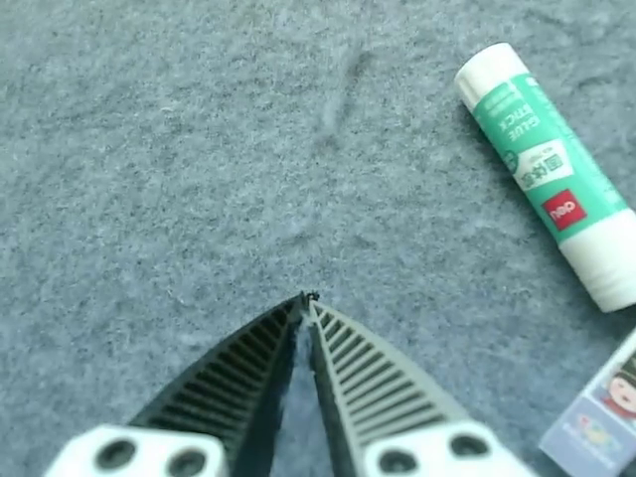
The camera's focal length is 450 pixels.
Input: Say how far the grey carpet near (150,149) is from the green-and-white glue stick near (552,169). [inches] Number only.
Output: 5.7
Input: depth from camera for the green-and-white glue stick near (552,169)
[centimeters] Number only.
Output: 12.3
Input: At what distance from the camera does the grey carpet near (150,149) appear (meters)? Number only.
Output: 0.180
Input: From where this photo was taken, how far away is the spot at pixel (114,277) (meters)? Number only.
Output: 0.171
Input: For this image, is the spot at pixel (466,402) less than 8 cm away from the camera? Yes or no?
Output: no
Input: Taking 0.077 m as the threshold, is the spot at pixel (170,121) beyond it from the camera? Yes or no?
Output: yes
